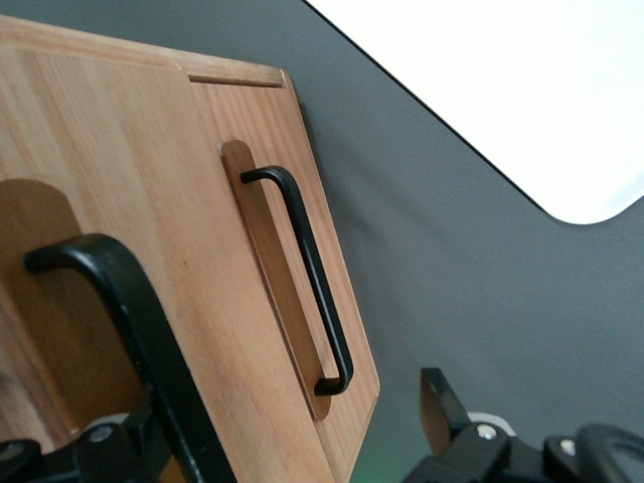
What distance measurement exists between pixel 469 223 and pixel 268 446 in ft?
0.771

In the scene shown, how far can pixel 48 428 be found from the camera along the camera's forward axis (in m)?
0.125

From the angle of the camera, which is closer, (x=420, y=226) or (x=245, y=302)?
(x=245, y=302)

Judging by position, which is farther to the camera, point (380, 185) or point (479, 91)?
point (380, 185)

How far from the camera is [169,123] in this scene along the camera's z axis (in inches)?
7.89

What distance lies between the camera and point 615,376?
1.094ft

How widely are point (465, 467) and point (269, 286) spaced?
0.186 m

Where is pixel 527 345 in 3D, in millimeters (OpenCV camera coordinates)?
(184, 95, 352)

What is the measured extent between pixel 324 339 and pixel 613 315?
240 millimetres

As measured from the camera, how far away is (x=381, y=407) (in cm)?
43.6

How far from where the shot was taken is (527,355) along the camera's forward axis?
355 millimetres

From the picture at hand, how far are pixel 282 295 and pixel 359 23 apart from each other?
0.225 m

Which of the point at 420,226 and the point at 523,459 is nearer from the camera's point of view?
the point at 523,459

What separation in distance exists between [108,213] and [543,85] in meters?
0.295

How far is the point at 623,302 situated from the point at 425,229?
16.8 centimetres

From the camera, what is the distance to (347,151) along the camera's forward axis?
0.353 m

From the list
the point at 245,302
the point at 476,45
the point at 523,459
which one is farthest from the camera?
the point at 476,45

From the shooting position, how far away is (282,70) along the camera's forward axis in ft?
1.112

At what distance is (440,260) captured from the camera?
355 mm

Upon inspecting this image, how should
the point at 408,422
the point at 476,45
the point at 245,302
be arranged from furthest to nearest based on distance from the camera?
1. the point at 408,422
2. the point at 476,45
3. the point at 245,302

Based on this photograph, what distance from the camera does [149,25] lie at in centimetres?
38.3

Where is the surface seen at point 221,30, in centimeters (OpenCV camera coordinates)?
(-9.8, -19.7, 35.8)

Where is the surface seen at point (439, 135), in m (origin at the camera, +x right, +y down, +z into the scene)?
(0.093, -0.088, 0.321)
